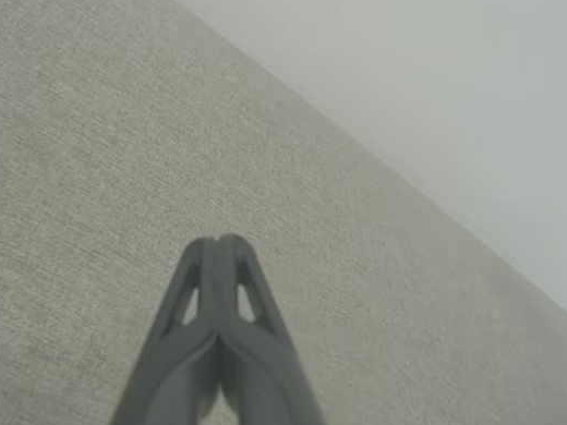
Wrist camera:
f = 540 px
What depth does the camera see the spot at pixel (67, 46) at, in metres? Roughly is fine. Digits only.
0.28
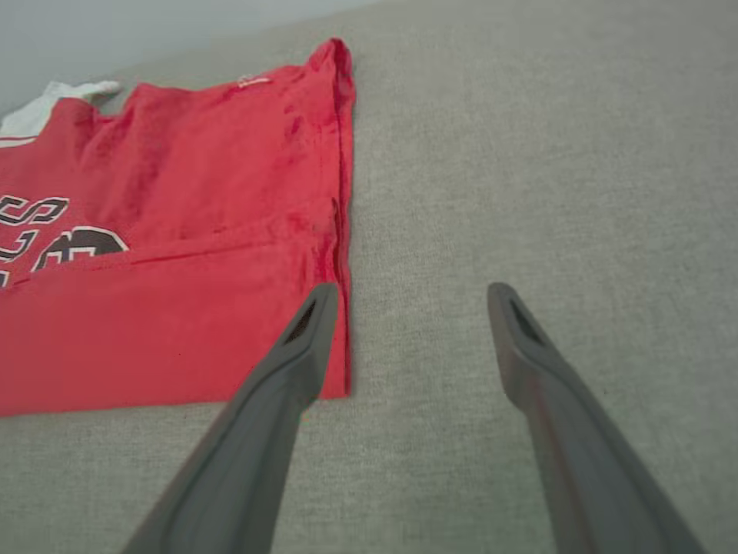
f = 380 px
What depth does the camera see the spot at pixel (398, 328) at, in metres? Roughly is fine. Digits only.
0.18
